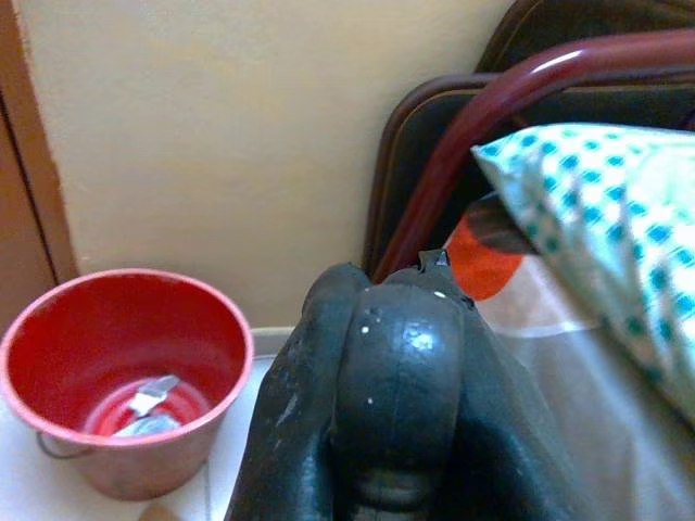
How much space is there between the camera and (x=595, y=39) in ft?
1.566

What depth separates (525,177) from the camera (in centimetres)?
46.7

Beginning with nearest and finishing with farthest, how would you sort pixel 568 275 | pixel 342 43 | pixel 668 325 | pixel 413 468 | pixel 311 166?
pixel 413 468, pixel 668 325, pixel 568 275, pixel 342 43, pixel 311 166

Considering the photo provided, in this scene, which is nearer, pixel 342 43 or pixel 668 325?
pixel 668 325

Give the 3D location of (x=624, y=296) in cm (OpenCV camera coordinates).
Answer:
(23.4, 3.6, 37.2)

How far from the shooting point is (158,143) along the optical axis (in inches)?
21.50

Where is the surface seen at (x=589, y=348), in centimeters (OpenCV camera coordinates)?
(22.2, 8.7, 40.5)

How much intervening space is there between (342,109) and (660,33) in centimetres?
37.0

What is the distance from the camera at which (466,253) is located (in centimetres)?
53.7

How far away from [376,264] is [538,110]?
1.106ft

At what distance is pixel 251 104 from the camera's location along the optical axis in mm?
535

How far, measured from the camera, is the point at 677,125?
555mm

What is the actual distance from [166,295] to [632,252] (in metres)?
0.609

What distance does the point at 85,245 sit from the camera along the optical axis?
637mm

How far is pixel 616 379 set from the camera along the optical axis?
1.264 ft

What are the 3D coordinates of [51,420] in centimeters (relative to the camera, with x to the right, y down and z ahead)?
(-41.3, 23.1, 60.9)

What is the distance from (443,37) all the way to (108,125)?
41.2 cm

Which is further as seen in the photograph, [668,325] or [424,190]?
[424,190]

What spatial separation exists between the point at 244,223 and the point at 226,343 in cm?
18.8

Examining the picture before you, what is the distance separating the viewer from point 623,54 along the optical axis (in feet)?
1.586

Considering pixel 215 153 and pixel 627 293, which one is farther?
pixel 215 153

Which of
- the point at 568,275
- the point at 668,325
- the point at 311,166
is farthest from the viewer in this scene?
the point at 311,166

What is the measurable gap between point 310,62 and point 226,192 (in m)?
0.215
